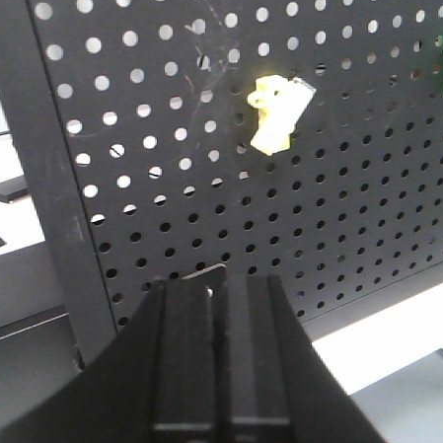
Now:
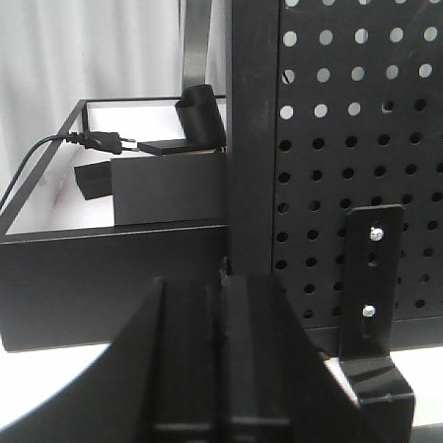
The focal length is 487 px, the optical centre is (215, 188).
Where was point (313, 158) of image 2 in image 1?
[134, 249]
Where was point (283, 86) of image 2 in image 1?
[88, 199]
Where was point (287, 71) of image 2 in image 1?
[88, 187]
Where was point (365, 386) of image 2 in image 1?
hidden
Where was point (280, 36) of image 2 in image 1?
[72, 159]
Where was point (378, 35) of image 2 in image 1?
[164, 137]
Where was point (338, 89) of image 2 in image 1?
[141, 189]
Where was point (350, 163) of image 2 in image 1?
[169, 244]
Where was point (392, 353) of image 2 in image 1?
hidden
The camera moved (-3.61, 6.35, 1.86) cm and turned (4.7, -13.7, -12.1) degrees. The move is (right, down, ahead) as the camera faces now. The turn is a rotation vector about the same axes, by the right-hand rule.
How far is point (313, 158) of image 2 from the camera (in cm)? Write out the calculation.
Same point in image 1: (134, 249)
Lens distortion: small
Without the rotation = (134, 249) rotated by (-4.7, 13.7, 12.1) degrees = (235, 283)
Parallax in y = 283 - 158 = 125 px
Pixels from centre = 283 - 188 = 95 px
Depth = (focal length * move down - pixels from centre * move ahead) / parallax = (487 * 6.35 - 95 * 1.86) / 125 = (3092.45 - 176.7) / 125 = 2915.75 / 125 = 23.3 cm
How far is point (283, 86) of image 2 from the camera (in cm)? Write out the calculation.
Same point in image 1: (88, 199)
Lens distortion: small
Without the rotation = (88, 199) rotated by (-4.7, 13.7, 12.1) degrees = (203, 224)
Parallax in y = 224 - 86 = 138 px
Pixels from centre = 224 - 188 = 36 px
Depth = (focal length * move down - pixels from centre * move ahead) / parallax = (487 * 6.35 - 36 * 1.86) / 138 = (3092.45 - 66.96) / 138 = 3025.49 / 138 = 21.9 cm
